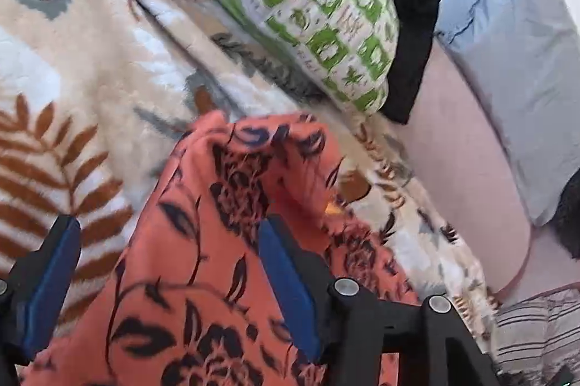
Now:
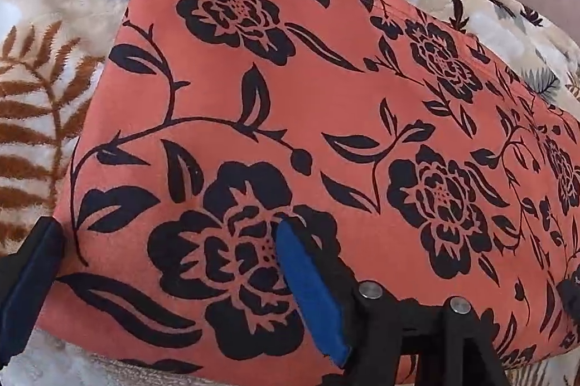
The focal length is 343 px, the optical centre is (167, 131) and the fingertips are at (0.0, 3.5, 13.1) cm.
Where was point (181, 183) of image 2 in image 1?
[190, 334]
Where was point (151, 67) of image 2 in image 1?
[190, 235]
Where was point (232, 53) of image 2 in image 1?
[235, 241]
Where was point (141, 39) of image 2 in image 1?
[190, 210]
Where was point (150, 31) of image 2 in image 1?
[196, 205]
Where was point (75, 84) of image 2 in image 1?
[93, 198]
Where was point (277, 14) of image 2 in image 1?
[266, 207]
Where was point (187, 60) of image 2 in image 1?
[211, 239]
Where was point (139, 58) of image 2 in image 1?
[185, 224]
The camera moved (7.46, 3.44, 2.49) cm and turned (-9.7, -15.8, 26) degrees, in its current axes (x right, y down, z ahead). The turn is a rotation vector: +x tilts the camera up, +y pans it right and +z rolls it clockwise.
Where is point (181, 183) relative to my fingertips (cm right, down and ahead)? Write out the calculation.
Same point in image 1: (190, 334)
Lens distortion: too large to triangulate
Estimated depth ≈ 11.8 cm
Right of the camera = (x - centre x) · depth / focal length = (181 - 167) · 11.8 / 343 = 0.5 cm
Down from the camera = (y - centre y) · depth / focal length = (183 - 131) · 11.8 / 343 = 1.8 cm
Offset = (right, down, depth) - fingertips = (0.5, 1.8, 11.8) - (0.0, 3.5, 13.1) = (0.5, -1.7, -1.3) cm
Between the fingers? no
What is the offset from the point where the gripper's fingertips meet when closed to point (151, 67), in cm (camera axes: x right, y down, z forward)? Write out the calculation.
Same point in image 1: (190, 235)
Lens distortion: small
Corrected for the turn = (190, 235) rotated by (9.7, 15.8, -26) degrees = (317, 138)
Disparity in x = 317 - 151 = 166 px
Pixels from centre = 317 - 167 = 150 px
Depth = (focal length · move right - pixels from centre · move ahead) / disparity = (343 · 7.46 - 150 · 2.49) / 166 = (2558.78 - 373.5) / 166 = 2185.28 / 166 = 13.2 cm
Right of the camera = (x - centre x) · depth / focal length = (151 - 167) · 13.2 / 343 = -0.6 cm
Down from the camera = (y - centre y) · depth / focal length = (67 - 131) · 13.2 / 343 = -2.5 cm
Offset = (right, down, depth) - fingertips = (-0.6, -2.5, 13.2) - (0.0, 3.5, 13.1) = (-0.6, -6.0, 0.1) cm
Between the fingers? no
